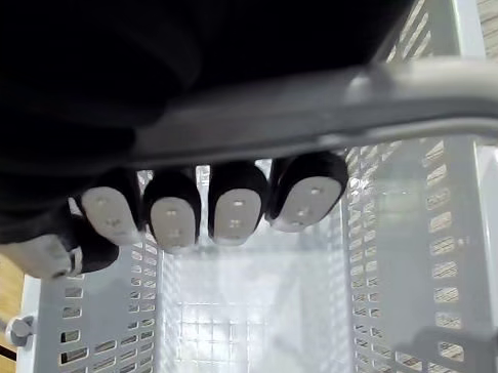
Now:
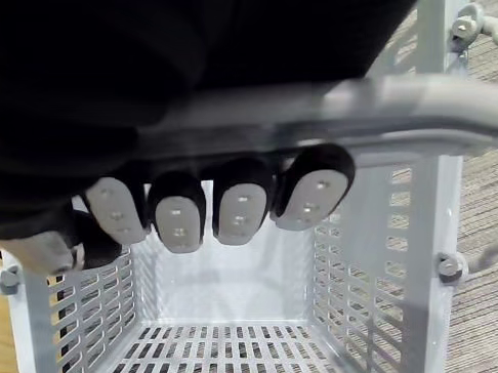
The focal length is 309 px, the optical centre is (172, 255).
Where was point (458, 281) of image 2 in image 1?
out of view
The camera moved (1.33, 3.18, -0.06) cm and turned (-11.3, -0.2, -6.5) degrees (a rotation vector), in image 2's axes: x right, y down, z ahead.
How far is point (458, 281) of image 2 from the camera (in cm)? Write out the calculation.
In image 1: out of view, so can't triangulate
Depth ~ 16.6 cm
